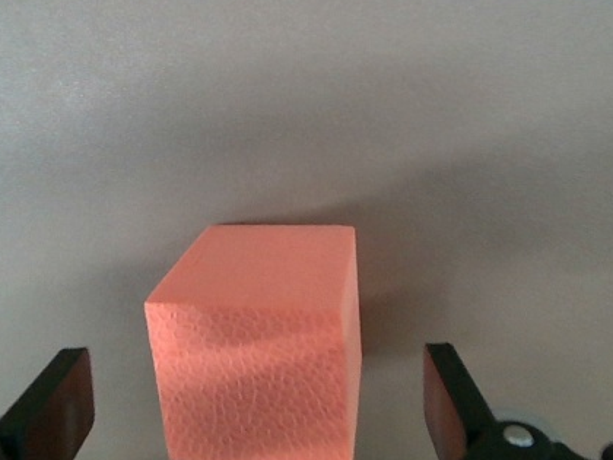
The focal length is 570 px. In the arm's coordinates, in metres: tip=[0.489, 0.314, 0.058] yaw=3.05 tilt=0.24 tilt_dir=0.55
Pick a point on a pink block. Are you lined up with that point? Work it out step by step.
Pink block: at (253, 319)
Going straight down, the gripper lands at: (262, 346)
Offset right in the picture ≈ -0.003 m
Offset up in the picture ≈ 0.010 m
Picture right, in the arm's axes = (cos(yaw), sin(yaw)) = (cos(3.05), sin(3.05)) = (-0.996, 0.091)
Picture up, in the arm's axes = (-sin(yaw), cos(yaw)) = (-0.091, -0.996)
Move = offset right * picture right + offset up * picture up = -0.003 * (-0.996, 0.091) + 0.010 * (-0.091, -0.996) = (0.002, -0.010) m
Goal = tip + move = (0.489, 0.314) + (0.002, -0.010) = (0.491, 0.304) m
Distance to move = sqrt(0.002^2 + (-0.010)^2) = 0.010 m
Lined up (within 0.02 m)? 0.010 < 0.02, so yes
